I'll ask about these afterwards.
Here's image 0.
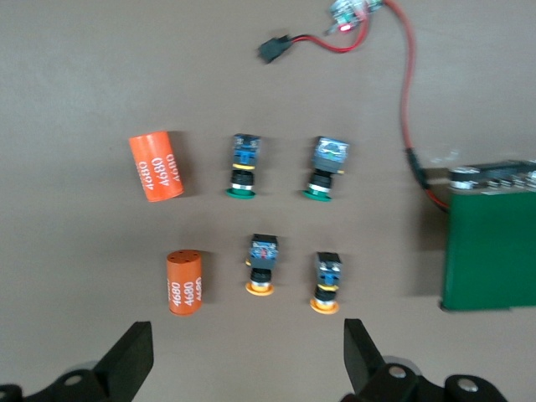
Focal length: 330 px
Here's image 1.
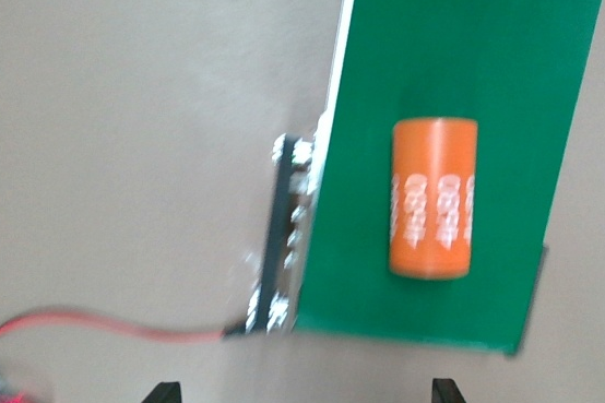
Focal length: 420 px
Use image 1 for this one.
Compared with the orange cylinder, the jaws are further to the left in the image.
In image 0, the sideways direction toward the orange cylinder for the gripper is left.
